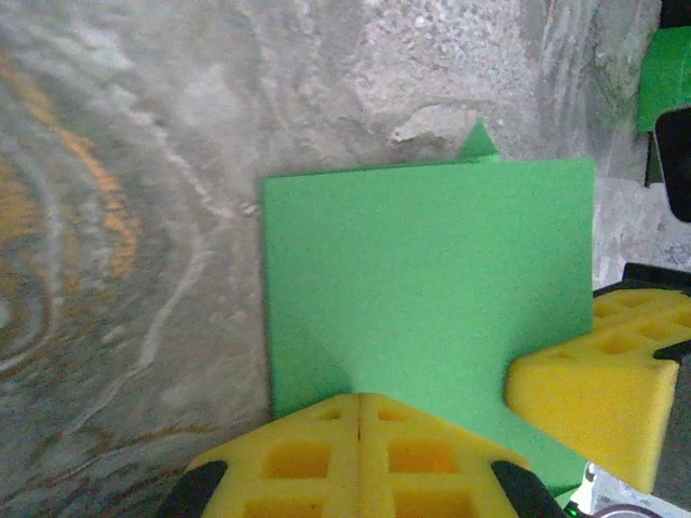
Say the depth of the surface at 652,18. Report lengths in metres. 0.229 m
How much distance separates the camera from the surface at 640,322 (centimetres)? 11.9 cm
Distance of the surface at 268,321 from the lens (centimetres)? 7.6 cm
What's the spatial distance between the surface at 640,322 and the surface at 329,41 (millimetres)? 113 mm
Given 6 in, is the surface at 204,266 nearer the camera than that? yes
